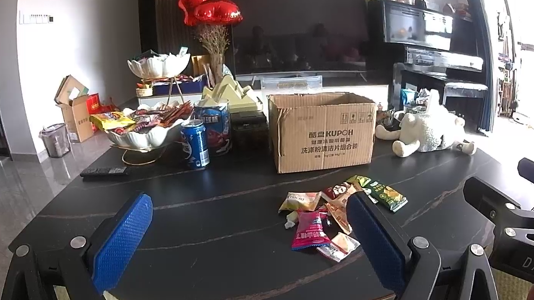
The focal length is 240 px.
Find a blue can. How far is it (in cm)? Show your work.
Position in the image: (195, 144)
Edge pixels: (182, 146), (206, 142)
Apparent size = √((206 - 182)² + (146 - 142)²) = 24 px
Real size ≈ 5.6 cm
Depth = focal length · real size / apparent size = 240 · 5.6 / 24 = 56.0 cm
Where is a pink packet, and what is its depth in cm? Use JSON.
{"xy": [309, 231], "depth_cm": 31.3}
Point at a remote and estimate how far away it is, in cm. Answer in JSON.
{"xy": [105, 171], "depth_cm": 51.7}
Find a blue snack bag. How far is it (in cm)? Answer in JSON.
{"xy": [213, 122], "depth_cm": 58.6}
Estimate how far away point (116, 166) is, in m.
0.572
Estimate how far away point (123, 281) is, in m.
0.241
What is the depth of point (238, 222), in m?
0.374
